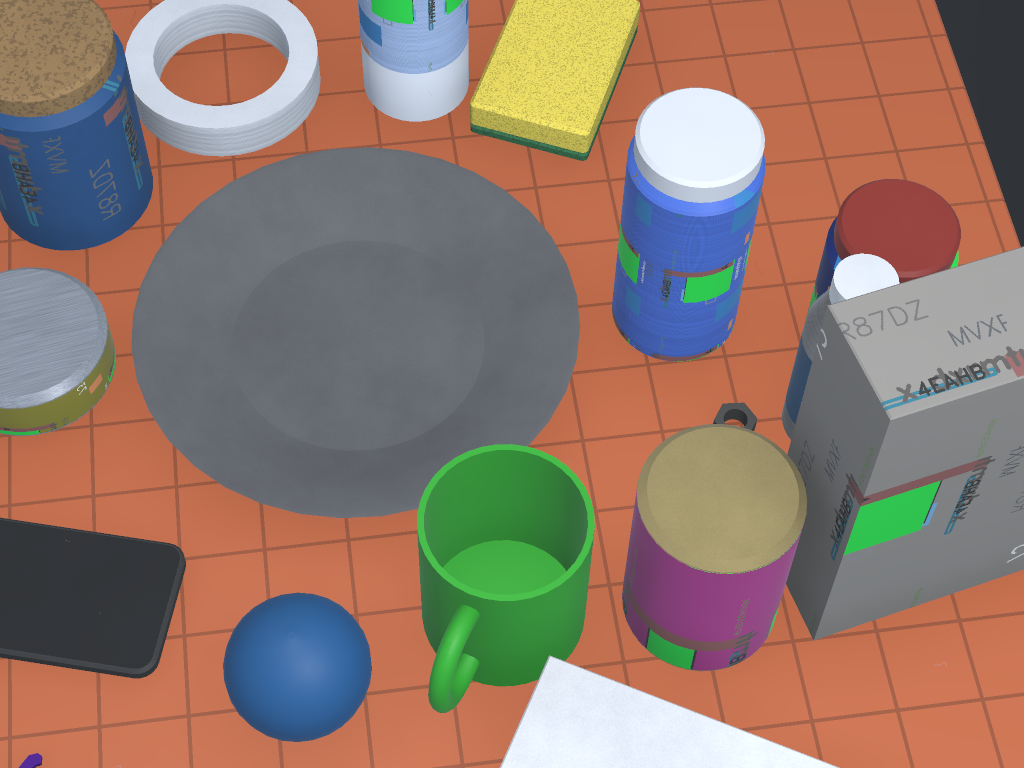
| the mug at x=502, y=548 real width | 0.076 meters |
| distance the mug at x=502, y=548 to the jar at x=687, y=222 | 0.182 meters |
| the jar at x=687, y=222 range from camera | 0.892 meters |
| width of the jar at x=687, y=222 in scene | 0.063 meters |
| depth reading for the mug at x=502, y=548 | 0.934 meters |
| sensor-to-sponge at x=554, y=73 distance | 1.071 meters |
